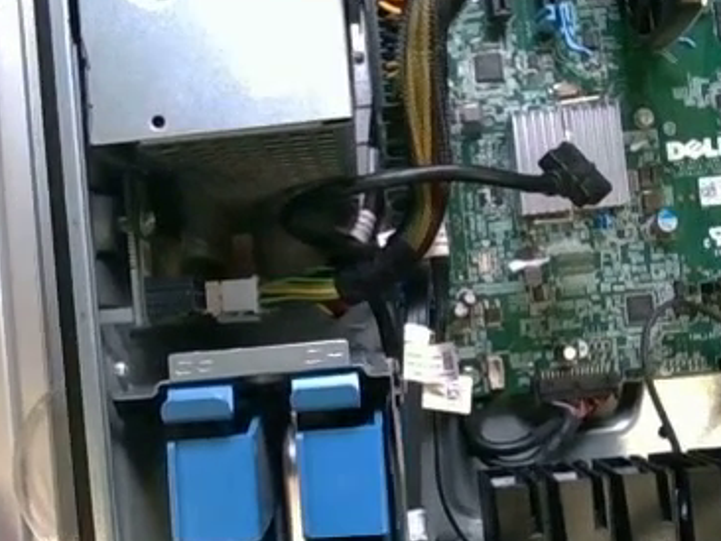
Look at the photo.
Q1. does the surface at (257, 518) sit closer to the lens than the surface at (501, 61) does
(yes/no)
A1. Yes.

Q2. Camera-to-surface at (113, 246) range in cm? Number only.
A2. 19.2

Q3. Which of the surface at (546, 504) and the surface at (603, 235) is the camera farther from?
A3. surface at (603, 235)

Q4. Measure the surface at (501, 61) to the surface at (257, 518), straight line. [cm] Number only.
A4. 22.4

